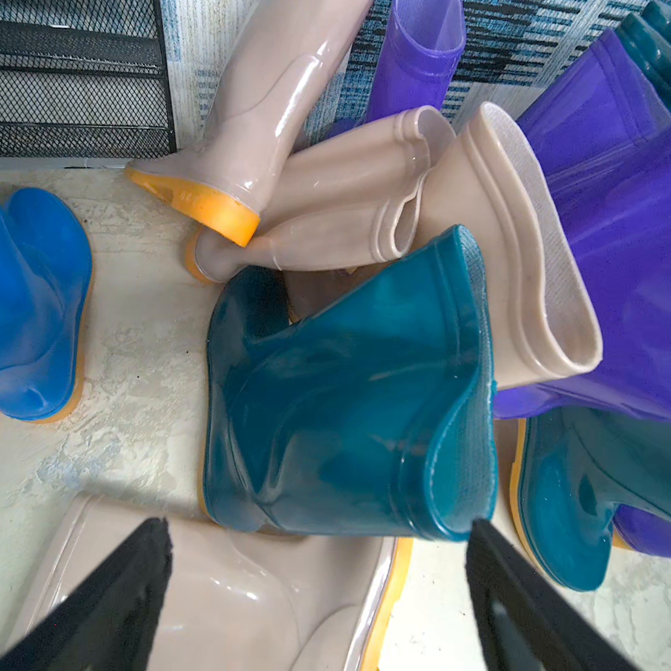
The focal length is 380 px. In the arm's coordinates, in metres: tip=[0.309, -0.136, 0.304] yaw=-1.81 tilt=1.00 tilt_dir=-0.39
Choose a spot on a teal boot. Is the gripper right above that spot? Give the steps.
Teal boot: at (354, 395)
Going straight down, the gripper lands at: (251, 550)
Offset right in the image ≈ 0.043 m
Offset up in the image ≈ 0.073 m
Image right, in the arm's axes = (cos(yaw), sin(yaw)) = (cos(-1.81), sin(-1.81)) = (-0.237, -0.972)
Image up, in the arm's axes = (-sin(yaw), cos(yaw)) = (0.972, -0.237)
Move = offset right × image right + offset up × image up = 0.043 × (-0.237, -0.972) + 0.073 × (0.972, -0.237) = (0.061, -0.059) m
Target = tip + move = (0.309, -0.136) + (0.061, -0.059) = (0.370, -0.195) m
Distance to move = √(0.061² + (-0.059)²) = 0.085 m
Lined up (within 0.02 m)? 0.085 ≥ 0.02, so no
